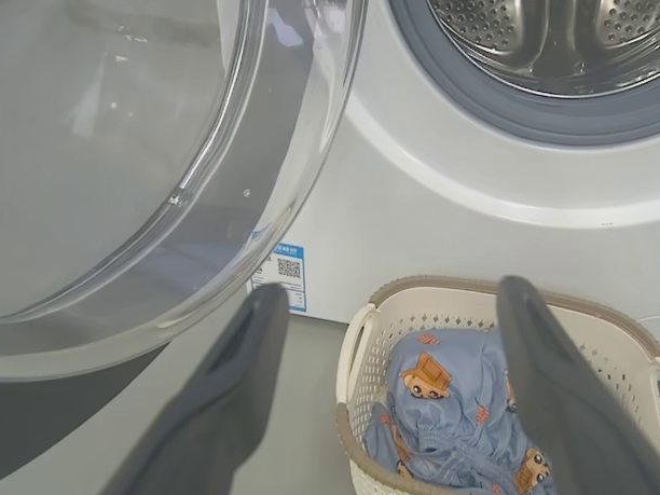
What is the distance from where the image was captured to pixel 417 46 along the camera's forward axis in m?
0.409

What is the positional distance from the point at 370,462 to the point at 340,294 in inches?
9.28

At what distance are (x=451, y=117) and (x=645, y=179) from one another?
0.179m

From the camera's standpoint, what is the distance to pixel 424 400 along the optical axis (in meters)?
0.489

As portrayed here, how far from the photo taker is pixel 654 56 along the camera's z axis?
0.406 m

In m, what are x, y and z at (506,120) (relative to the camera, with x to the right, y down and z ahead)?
(0.147, -0.106, 0.428)

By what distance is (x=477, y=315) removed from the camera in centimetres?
54.5

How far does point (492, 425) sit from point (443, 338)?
0.093 meters

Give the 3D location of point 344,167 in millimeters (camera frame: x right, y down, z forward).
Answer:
(12, -72, 486)

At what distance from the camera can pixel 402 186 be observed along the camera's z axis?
48.2 centimetres

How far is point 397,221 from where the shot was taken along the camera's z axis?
0.512 metres

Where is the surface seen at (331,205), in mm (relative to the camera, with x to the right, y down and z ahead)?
(1, -40, 520)

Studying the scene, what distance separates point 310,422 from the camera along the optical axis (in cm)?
57.0

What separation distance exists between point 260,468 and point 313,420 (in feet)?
0.224

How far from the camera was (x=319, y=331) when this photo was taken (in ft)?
2.150

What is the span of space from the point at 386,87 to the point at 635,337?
1.077 feet

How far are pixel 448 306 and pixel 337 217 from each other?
14.7 centimetres

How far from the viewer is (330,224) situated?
1.768ft
